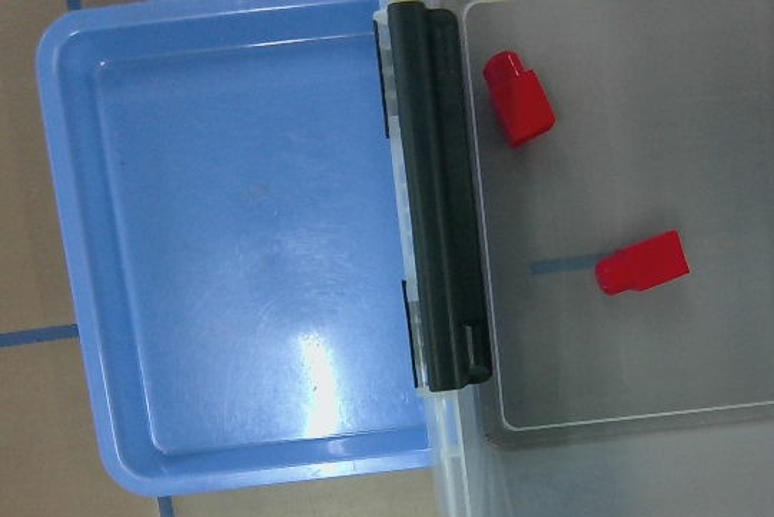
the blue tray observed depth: 47.8 cm
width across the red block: 3.1 cm
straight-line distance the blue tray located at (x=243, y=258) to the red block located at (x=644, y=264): 28.3 cm
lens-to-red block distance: 44.7 cm
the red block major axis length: 5.9 cm
